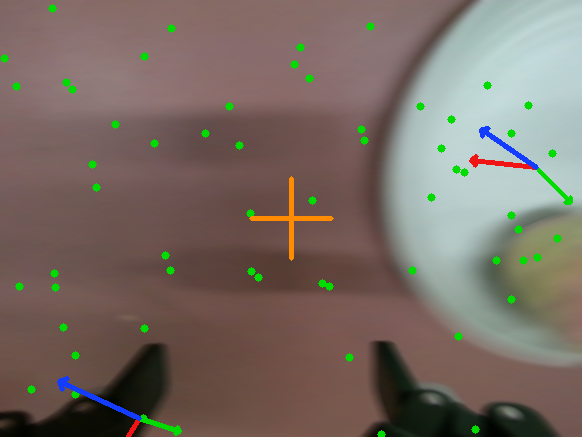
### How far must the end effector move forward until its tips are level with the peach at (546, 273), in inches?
1.2 inches.

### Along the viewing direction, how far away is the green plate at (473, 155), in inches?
8.0 inches.

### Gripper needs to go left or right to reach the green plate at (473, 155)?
Right.

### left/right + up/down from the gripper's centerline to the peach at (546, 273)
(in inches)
5.9 inches right / 1.0 inches up.

